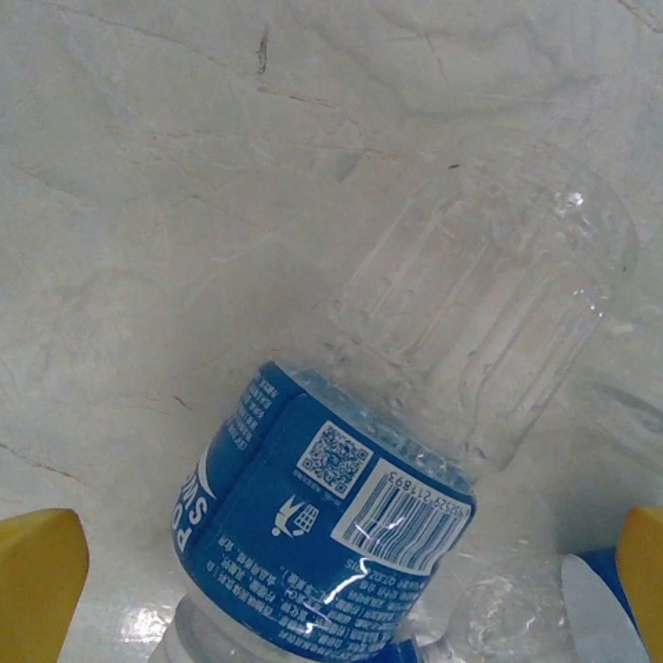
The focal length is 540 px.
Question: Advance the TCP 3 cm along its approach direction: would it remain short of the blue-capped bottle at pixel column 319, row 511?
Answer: no

